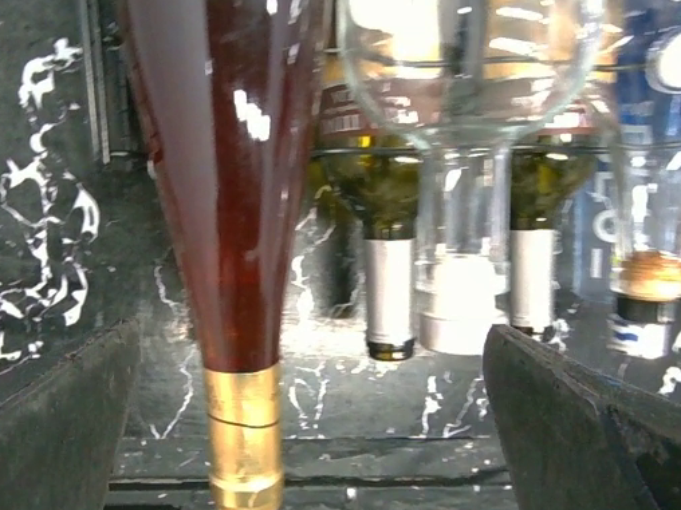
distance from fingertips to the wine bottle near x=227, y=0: 107 millimetres
